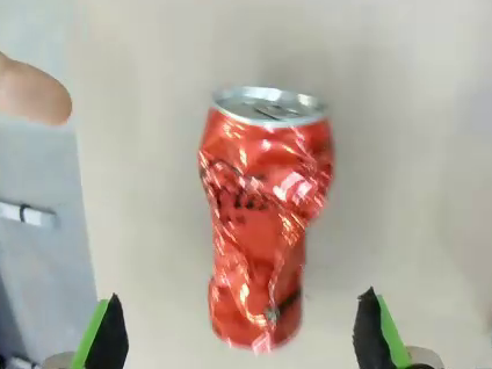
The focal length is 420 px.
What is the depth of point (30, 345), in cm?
199.0
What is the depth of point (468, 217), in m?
0.20
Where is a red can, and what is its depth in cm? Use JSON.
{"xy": [267, 223], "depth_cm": 17.4}
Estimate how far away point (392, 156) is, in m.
0.19
